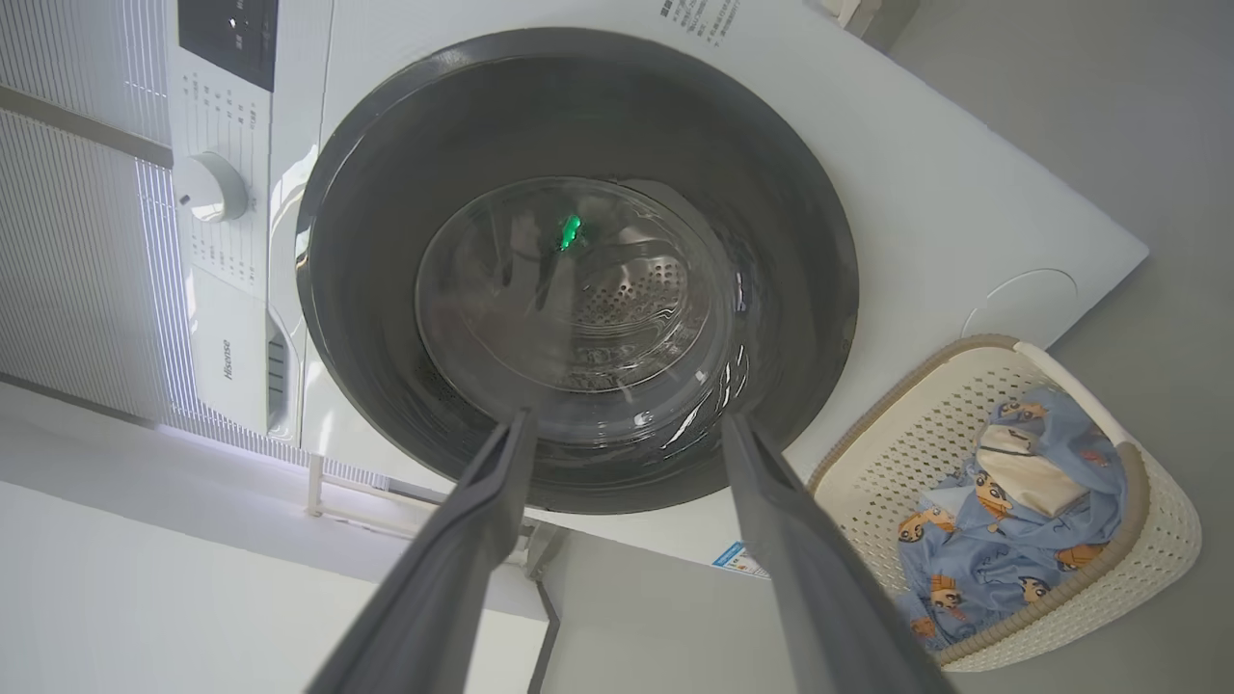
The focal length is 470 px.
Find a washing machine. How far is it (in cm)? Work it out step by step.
Location: (631, 218)
Edge pixels: (186, 285), (1113, 285)
Size in the image = 1113 - 186 = 927 px
Actual size ~ 83.4 cm
Depth = focal length * actual size / size in the image = 470 * 83.4 / 927 = 42.3 cm
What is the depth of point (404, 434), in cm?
48.5
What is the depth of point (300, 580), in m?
1.353
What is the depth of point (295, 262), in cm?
40.7
